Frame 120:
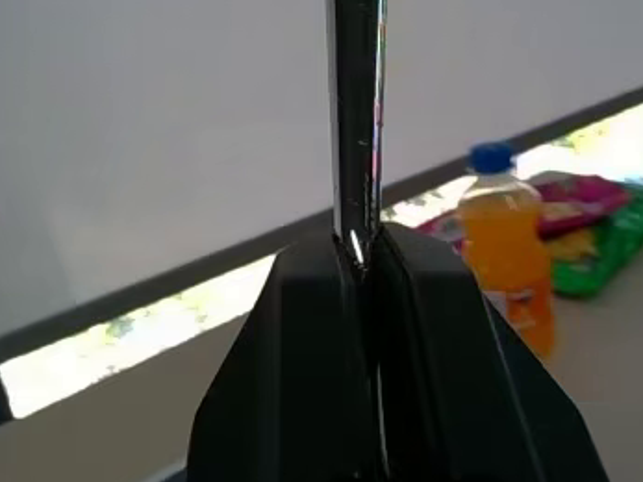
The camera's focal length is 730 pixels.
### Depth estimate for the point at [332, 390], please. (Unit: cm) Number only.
6.6

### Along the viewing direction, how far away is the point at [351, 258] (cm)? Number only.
9.0

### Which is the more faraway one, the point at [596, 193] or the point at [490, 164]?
point at [596, 193]

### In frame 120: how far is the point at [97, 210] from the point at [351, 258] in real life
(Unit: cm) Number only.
70.7

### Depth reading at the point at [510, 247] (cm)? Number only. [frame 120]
52.3

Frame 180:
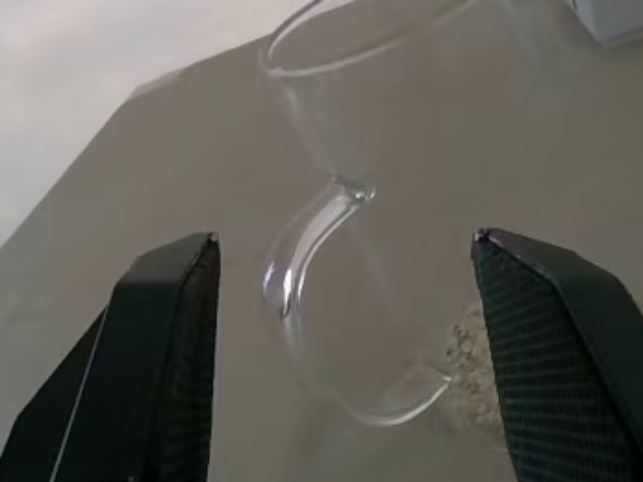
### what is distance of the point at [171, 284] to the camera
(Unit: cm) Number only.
7.8

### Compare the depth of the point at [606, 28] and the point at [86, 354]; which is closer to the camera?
point at [86, 354]

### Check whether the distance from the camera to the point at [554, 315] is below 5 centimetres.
No

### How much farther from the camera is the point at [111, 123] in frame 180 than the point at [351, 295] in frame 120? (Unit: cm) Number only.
58.1

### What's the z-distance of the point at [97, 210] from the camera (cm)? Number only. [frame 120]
75.5

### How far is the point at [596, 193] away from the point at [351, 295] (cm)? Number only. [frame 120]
71.5

